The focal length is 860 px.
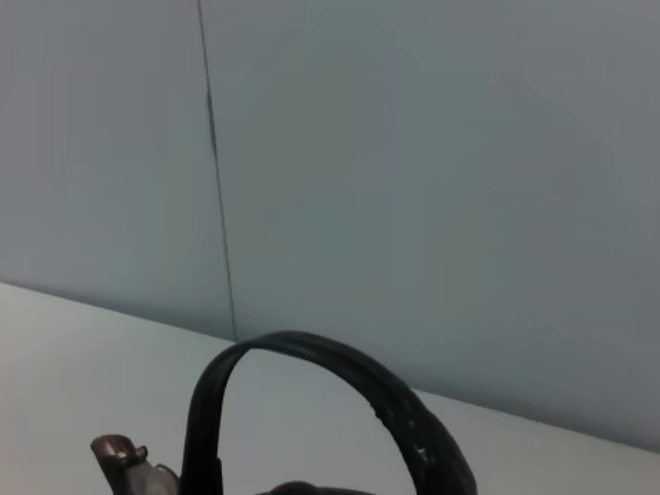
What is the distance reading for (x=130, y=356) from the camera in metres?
0.702

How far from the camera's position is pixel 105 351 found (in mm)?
717

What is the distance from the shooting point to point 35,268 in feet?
3.014

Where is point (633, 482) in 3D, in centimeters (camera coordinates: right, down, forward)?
(16.2, 12.6, 47.4)

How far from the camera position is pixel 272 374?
2.119ft

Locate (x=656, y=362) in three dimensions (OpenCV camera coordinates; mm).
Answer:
(188, 66, 509)

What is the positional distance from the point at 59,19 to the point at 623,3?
514 mm

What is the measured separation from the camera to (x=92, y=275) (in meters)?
0.857

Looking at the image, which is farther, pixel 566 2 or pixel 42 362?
pixel 42 362

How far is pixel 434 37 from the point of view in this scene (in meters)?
0.547

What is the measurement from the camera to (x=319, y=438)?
0.541 meters

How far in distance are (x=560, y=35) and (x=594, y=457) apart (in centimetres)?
24.1

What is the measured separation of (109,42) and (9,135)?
0.201 meters

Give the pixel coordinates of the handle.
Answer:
(344, 362)

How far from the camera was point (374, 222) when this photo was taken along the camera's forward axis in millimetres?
618

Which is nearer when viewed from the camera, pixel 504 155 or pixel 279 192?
pixel 504 155

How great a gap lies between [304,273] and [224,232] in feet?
0.291

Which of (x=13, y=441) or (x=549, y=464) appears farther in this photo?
(x=13, y=441)
